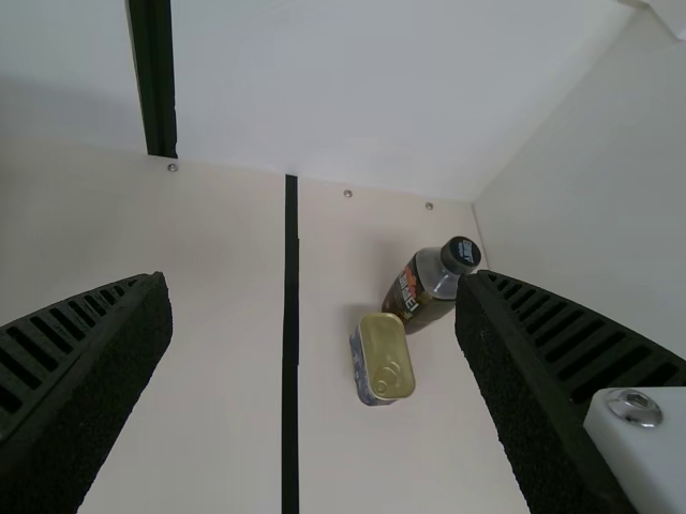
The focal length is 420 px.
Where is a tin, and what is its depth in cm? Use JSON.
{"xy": [386, 359], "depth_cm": 47.7}
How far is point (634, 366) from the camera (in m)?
0.073
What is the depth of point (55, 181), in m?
0.525
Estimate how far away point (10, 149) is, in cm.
53.0
